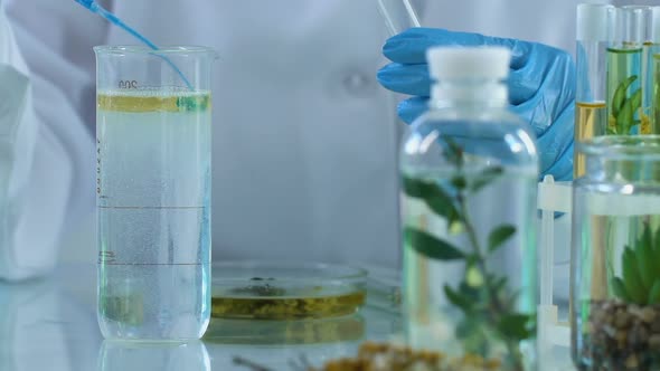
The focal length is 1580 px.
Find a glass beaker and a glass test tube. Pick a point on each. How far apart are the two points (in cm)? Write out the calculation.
Glass beaker: at (152, 191), depth: about 81.9 cm
Glass test tube: at (591, 73), depth: about 79.8 cm
Offset across the image: about 23.2 cm
Depth offset = 81.9 - 79.8 = 2.1 cm
Straight-line distance = sqrt(offset across the image^2 + depth offset^2) = sqrt(23.2^2 + 2.1^2) = 23.3 cm
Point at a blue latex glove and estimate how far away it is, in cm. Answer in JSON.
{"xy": [524, 82], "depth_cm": 97.9}
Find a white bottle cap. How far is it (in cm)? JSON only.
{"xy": [469, 63], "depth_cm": 62.8}
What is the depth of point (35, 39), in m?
1.15
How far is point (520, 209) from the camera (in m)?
0.65
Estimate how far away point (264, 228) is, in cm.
116.6
